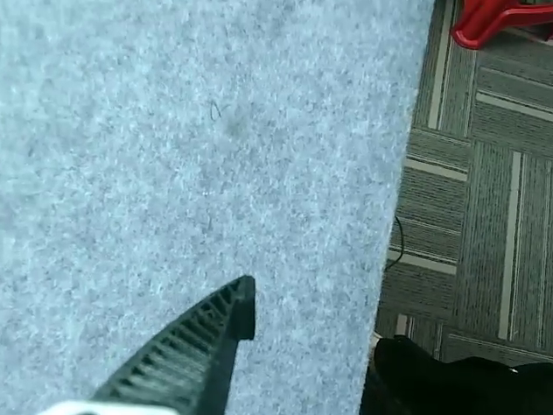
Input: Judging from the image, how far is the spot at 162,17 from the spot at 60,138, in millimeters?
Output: 70 mm.
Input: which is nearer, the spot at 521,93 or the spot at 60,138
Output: The spot at 60,138.
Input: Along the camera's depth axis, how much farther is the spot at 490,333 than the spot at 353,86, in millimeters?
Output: 622 mm.
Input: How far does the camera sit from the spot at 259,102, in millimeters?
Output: 178 mm.
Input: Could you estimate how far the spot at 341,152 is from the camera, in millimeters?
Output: 178 mm.
